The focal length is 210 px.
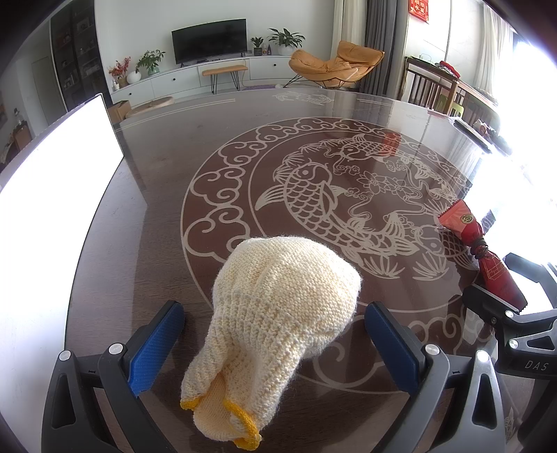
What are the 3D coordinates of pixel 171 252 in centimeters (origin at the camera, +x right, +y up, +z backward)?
(-7.3, -0.7, -13.9)

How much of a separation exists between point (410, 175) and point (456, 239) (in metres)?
0.09

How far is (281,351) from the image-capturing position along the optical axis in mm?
67

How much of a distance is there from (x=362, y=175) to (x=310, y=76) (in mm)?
1805

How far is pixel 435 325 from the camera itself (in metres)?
0.10

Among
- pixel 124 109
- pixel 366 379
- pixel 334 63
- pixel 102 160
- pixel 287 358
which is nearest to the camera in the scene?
pixel 287 358

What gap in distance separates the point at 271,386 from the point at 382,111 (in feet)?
1.46

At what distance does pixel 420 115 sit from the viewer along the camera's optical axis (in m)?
0.35

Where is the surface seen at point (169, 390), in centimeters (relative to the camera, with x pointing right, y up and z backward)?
(-5.7, -8.1, -8.6)

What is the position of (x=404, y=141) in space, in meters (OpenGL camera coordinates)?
(0.190, 0.147, -0.246)

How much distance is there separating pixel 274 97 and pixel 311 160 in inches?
8.71

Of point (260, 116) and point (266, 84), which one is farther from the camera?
point (266, 84)

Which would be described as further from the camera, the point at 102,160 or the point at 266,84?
the point at 266,84

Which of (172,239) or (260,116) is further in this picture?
(260,116)

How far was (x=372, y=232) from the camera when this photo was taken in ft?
0.48

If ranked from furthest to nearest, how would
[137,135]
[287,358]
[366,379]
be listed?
[137,135] > [366,379] > [287,358]

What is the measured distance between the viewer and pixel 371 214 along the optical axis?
15.9cm

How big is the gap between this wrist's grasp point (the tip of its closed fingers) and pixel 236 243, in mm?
44

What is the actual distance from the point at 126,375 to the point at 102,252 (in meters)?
0.13

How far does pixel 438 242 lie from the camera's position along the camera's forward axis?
0.14 m

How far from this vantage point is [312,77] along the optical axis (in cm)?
139.3

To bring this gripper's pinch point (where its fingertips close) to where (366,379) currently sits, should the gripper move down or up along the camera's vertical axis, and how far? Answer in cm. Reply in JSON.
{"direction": "down", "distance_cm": 3.9}

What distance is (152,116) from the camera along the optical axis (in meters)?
0.32

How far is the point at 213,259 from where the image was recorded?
0.14 meters

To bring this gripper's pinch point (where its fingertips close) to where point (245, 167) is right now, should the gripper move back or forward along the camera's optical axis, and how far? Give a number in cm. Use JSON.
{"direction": "forward", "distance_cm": 6.3}

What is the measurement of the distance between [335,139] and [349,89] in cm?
264.2

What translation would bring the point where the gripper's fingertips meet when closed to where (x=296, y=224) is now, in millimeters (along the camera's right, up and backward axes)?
(16, 47, -22)
